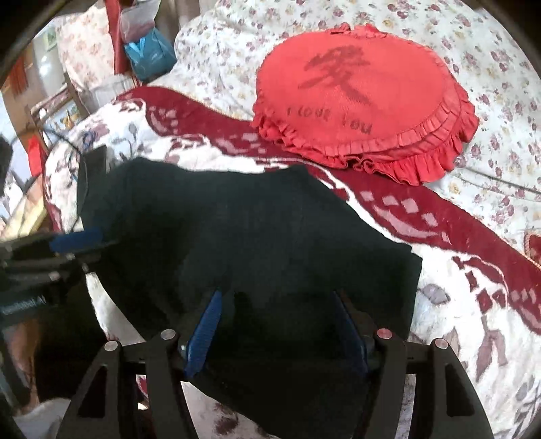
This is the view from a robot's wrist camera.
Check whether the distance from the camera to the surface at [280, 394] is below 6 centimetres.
No.

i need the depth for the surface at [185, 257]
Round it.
17 centimetres.

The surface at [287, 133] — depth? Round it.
30 centimetres.

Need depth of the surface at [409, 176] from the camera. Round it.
24 centimetres.

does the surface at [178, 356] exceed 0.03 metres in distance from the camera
Yes.

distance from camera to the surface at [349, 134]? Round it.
25 centimetres.

